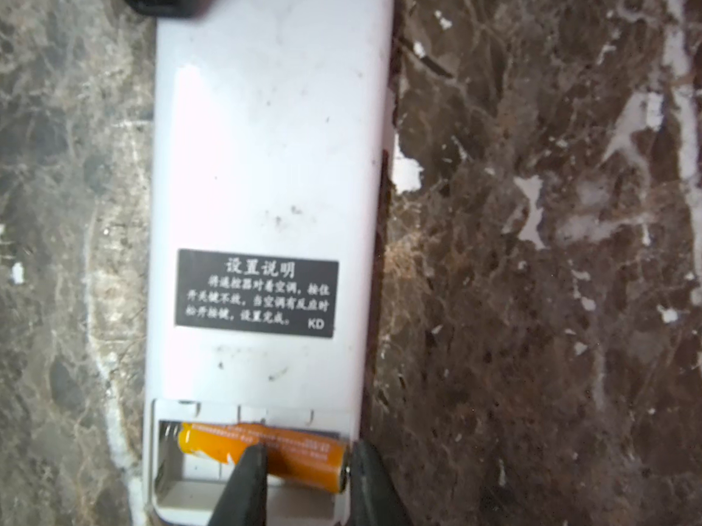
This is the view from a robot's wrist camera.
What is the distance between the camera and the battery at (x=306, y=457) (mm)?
~93 mm

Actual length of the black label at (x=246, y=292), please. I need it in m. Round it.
~0.04 m

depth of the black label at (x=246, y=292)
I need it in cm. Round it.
~9 cm

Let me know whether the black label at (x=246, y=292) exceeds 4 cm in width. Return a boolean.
false

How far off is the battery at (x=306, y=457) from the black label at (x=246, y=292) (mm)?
~37 mm

